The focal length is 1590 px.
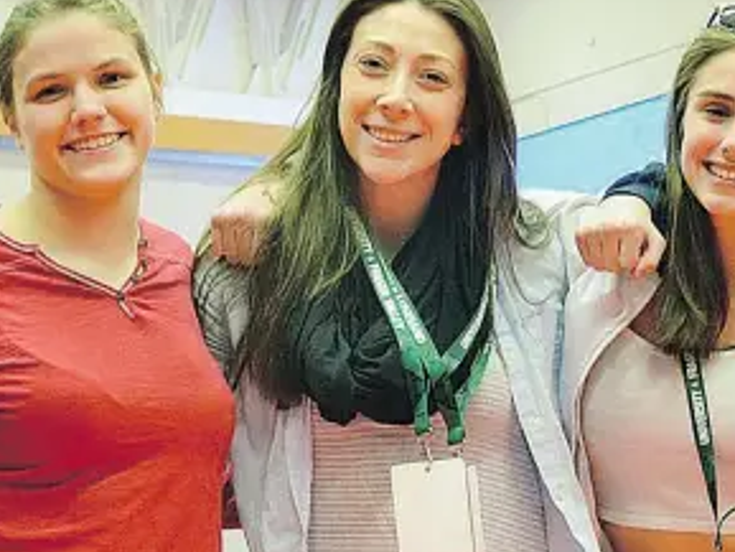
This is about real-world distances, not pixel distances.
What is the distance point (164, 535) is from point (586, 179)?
13.5 ft

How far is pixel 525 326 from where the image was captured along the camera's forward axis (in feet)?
9.12

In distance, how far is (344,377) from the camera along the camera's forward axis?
8.41ft

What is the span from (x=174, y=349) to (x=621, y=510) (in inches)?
34.1

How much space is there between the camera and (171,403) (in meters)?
2.47

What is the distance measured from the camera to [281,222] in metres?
2.81

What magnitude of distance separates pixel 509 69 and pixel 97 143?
4.36 meters

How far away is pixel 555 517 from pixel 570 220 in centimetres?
60

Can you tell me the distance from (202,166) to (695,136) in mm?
3556

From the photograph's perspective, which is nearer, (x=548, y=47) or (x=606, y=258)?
(x=606, y=258)

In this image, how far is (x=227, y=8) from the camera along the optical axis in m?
6.41

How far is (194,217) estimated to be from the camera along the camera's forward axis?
241 inches

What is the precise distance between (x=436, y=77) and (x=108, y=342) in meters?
0.75

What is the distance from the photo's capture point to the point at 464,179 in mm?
2893

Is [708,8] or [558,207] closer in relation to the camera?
[558,207]

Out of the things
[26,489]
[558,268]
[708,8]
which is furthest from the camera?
[708,8]

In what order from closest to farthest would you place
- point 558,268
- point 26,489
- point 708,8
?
point 26,489
point 558,268
point 708,8

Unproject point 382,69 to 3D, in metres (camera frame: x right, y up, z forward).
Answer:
(0.03, 0.36, 2.77)

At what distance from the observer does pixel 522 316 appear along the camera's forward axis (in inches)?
110

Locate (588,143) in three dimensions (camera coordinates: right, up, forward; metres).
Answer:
(0.87, 0.52, 6.30)

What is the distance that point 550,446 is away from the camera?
2663mm

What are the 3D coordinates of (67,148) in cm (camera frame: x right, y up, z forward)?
(-49, 21, 257)

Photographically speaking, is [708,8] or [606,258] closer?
[606,258]
